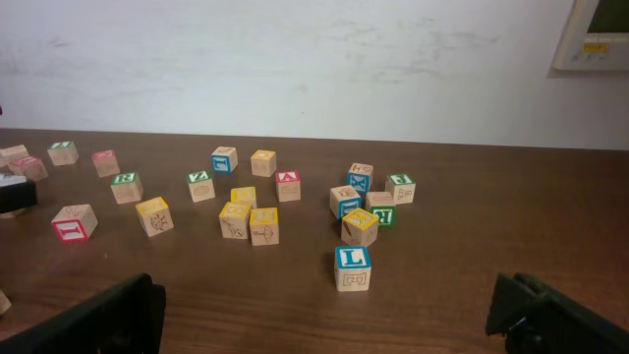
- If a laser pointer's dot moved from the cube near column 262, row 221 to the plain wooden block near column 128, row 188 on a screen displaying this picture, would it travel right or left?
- left
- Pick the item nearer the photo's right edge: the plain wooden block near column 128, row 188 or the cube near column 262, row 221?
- the cube
